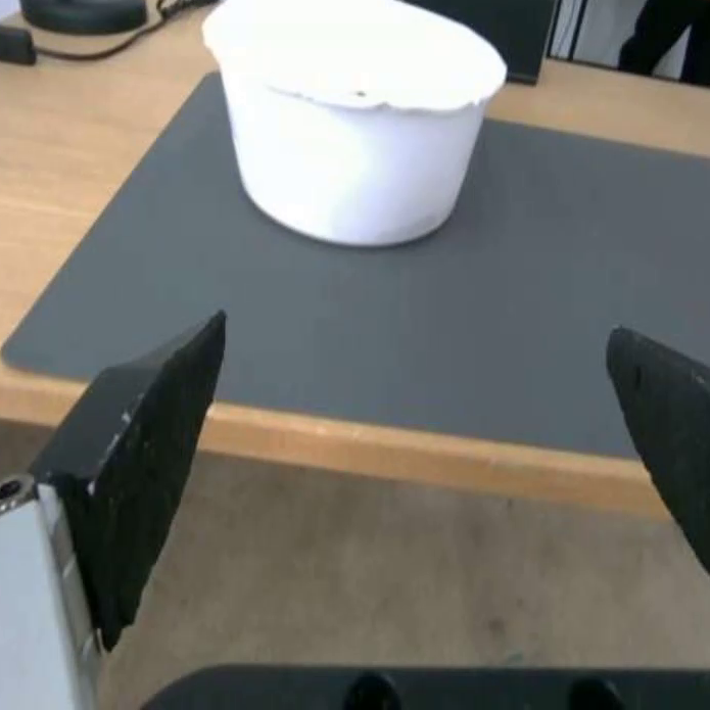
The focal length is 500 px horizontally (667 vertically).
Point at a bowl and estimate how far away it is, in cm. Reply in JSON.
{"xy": [356, 129], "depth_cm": 31.1}
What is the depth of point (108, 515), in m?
0.081
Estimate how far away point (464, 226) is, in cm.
41.0
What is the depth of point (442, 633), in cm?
96.0
